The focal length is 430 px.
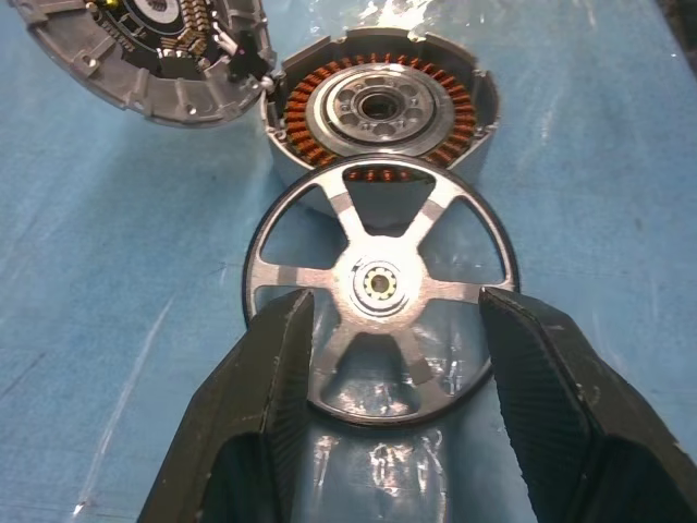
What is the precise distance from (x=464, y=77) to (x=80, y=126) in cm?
19.0

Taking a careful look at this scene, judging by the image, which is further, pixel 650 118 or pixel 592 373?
pixel 650 118

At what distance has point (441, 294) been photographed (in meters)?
0.120

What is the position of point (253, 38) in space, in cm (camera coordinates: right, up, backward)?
(-4.0, 9.4, -17.4)

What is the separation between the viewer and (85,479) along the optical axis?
0.129 m

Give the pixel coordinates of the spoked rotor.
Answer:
[379, 288]

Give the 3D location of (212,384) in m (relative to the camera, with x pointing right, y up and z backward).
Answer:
(-0.023, -0.020, -0.071)

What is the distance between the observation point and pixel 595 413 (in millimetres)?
61

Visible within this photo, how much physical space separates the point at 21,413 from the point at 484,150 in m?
0.189

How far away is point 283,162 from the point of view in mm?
164

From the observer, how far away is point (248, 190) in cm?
18.8

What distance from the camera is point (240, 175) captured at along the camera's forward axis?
0.632 feet

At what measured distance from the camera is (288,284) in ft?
0.421

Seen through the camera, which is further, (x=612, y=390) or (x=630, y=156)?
(x=630, y=156)

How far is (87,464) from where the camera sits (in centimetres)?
13.2

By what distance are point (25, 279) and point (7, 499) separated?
0.264ft

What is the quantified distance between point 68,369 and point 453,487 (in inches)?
5.30

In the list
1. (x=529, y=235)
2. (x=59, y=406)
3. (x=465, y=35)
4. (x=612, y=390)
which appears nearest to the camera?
(x=612, y=390)
